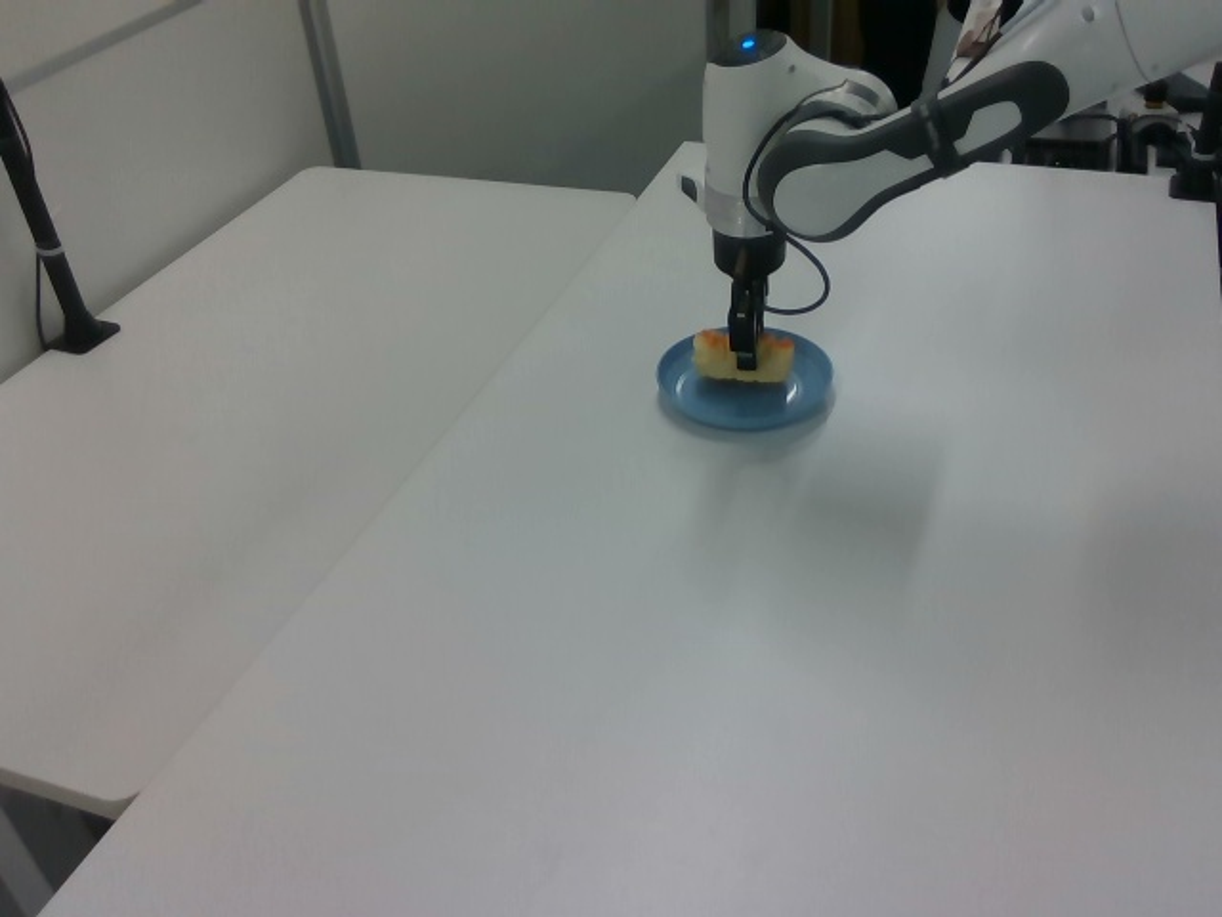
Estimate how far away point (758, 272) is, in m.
1.178
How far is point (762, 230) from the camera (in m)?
1.135
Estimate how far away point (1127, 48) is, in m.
0.880
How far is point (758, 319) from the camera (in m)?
1.225
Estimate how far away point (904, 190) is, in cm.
97.0
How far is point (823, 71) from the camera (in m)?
1.037
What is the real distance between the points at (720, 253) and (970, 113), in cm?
32.2
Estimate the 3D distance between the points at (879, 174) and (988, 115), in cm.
9.5
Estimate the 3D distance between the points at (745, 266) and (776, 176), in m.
0.186
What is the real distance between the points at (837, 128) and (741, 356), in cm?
32.1
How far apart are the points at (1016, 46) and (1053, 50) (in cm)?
2.7
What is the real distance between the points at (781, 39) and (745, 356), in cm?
33.9
